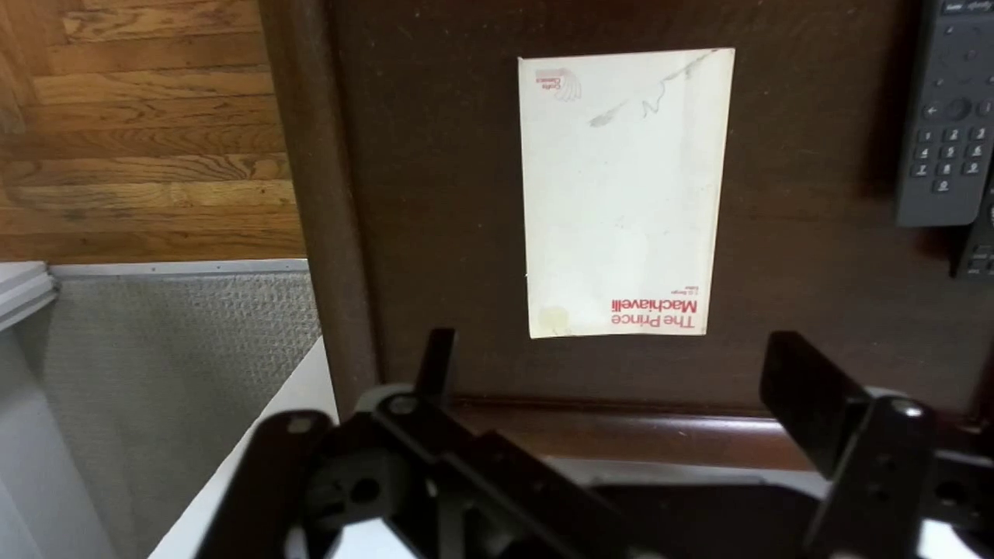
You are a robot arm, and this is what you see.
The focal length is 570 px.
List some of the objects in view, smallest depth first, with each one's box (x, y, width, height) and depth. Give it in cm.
1. black remote control: [897, 0, 97, 227], 31.3 cm
2. white paperback book: [519, 49, 215, 289], 36.2 cm

